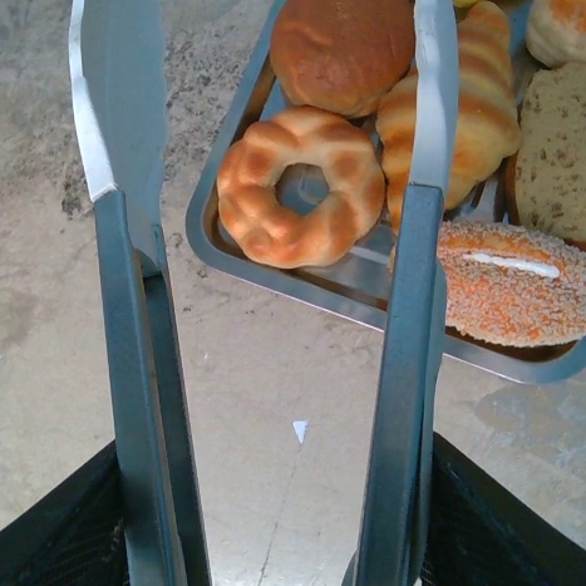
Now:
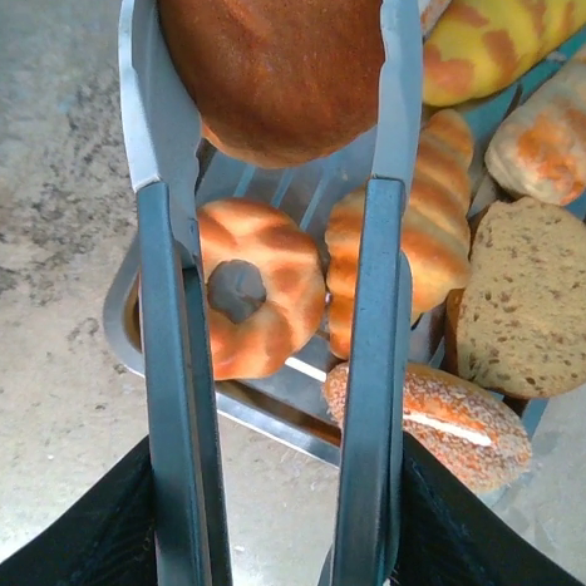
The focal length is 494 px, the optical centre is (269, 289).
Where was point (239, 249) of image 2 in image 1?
[301, 148]
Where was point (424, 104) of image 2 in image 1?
[458, 8]
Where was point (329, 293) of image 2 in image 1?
[385, 176]
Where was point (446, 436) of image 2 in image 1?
[510, 270]
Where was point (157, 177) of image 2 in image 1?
moved
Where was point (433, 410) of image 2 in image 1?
[493, 245]
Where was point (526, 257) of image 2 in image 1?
[578, 114]
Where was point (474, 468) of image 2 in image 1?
[545, 299]
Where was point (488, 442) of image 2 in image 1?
[557, 273]
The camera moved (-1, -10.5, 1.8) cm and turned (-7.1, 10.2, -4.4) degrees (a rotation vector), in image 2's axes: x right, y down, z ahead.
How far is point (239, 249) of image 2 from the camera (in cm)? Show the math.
Match in image 1: (301, 148)
Lens distortion: small
Corrected for the turn = (301, 148) rotated by (7.1, -10.2, 4.4) degrees = (226, 78)
Parallax in y = 78 - 249 = -171 px
Pixels from centre = 78 - 289 = -211 px
Depth = (focal length · move down - pixels from centre · move ahead) / parallax = (494 · (-10.5) - (-211) · 1.8) / (-171) = (-5187 - (-379.8)) / (-171) = -4807.2 / (-171) = 28.1 cm
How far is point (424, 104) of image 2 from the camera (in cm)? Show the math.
Match in image 1: (458, 8)
Lens distortion: small
Corrected for the turn = (458, 8) rotated by (7.1, -10.2, 4.4) degrees = (397, -48)
Parallax in y = -48 - 104 = -152 px
Pixels from centre = -48 - 289 = -337 px
Depth = (focal length · move down - pixels from centre · move ahead) / parallax = (494 · (-10.5) - (-337) · 1.8) / (-152) = (-5187 - (-606.6)) / (-152) = -4580.4 / (-152) = 30.1 cm
